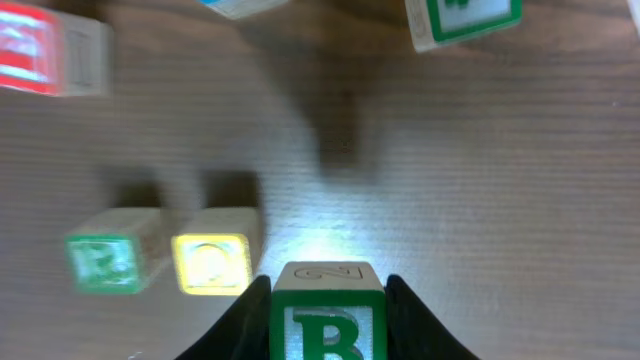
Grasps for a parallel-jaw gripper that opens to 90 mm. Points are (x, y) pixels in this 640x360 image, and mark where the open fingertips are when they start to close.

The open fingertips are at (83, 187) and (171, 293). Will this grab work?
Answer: Yes

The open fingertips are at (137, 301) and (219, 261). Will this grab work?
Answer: No

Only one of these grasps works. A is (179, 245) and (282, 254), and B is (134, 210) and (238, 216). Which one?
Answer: A

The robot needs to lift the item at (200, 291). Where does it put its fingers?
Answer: [[216, 165], [240, 305]]

